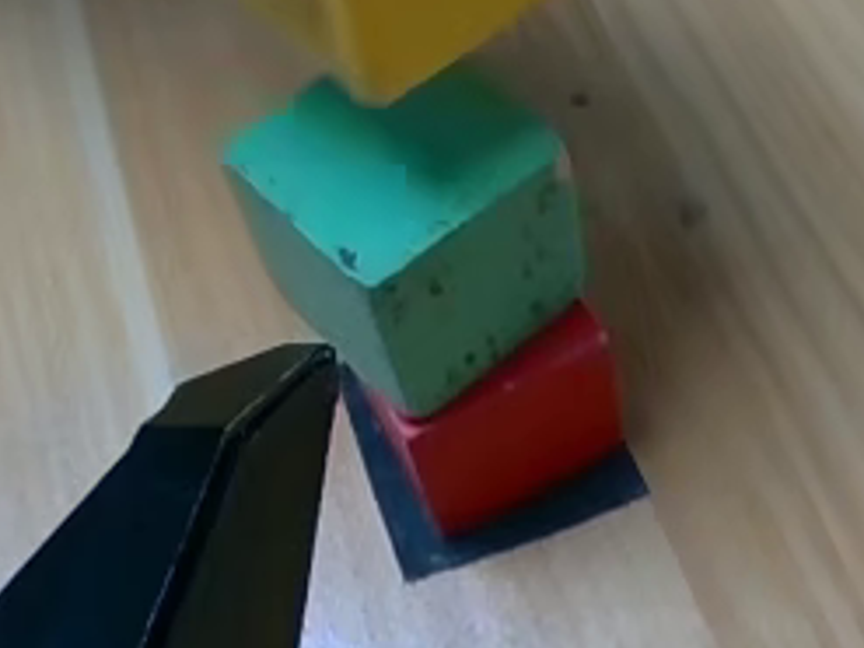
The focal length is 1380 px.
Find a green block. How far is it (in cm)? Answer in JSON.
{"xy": [414, 225], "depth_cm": 20.7}
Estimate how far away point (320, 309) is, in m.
0.24
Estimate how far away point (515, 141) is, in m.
0.21
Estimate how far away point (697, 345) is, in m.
0.28
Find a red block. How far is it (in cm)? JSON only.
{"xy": [540, 418], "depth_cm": 25.0}
